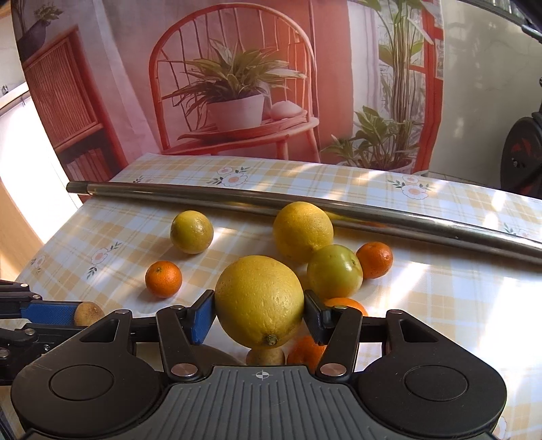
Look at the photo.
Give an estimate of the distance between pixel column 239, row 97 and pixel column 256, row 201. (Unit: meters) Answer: 0.396
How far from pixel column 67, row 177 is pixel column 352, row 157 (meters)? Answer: 0.871
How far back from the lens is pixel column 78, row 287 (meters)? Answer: 0.268
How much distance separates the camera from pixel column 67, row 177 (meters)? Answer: 0.562
